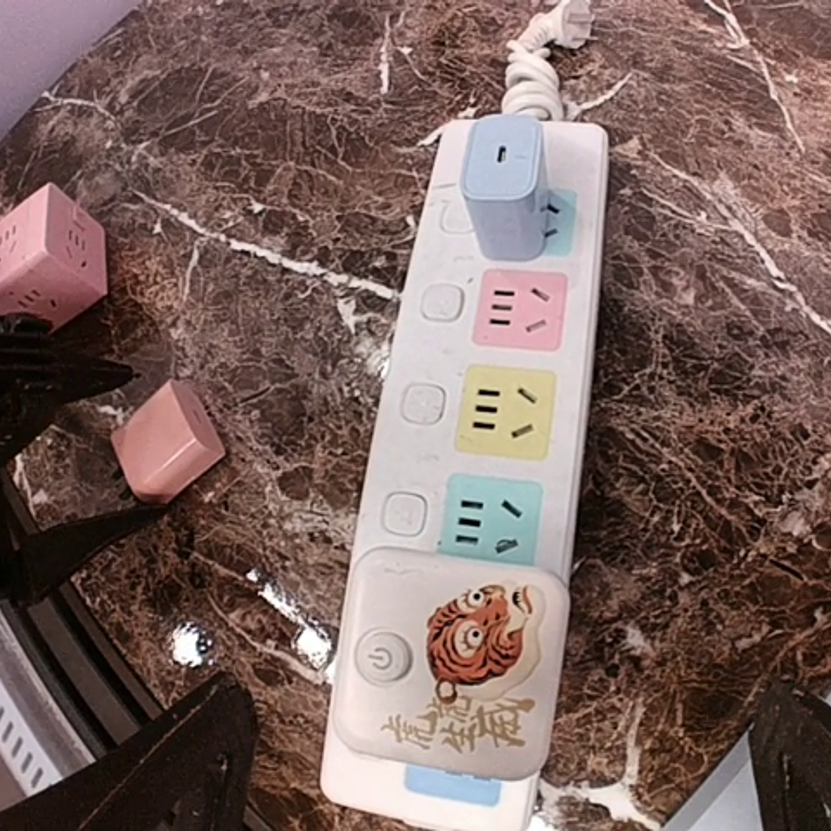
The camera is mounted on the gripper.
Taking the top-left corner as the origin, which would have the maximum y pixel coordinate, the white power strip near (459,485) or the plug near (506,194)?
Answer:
the white power strip
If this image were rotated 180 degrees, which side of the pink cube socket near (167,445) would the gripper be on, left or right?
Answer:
left
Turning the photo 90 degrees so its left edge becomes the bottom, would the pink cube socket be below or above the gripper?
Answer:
below
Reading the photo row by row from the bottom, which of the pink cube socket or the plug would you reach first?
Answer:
the pink cube socket
